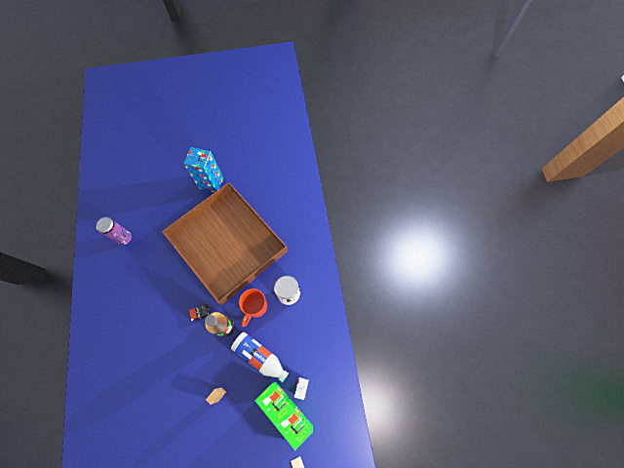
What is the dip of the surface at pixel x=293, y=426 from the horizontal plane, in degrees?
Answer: 0 deg
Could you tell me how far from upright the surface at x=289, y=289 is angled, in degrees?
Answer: 90 deg
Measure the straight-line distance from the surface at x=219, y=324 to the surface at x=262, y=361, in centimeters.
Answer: 17.4 cm
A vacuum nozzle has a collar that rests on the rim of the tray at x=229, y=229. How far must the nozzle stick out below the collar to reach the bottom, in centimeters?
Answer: 4.9 cm
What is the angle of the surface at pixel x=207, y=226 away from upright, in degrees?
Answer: 90 deg
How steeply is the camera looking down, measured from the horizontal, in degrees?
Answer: 70 deg
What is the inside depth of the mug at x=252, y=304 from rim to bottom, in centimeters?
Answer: 7.9 cm
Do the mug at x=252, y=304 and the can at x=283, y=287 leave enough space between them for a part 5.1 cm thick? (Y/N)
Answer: N
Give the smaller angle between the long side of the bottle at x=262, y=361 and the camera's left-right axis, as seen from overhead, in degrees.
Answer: 36 deg
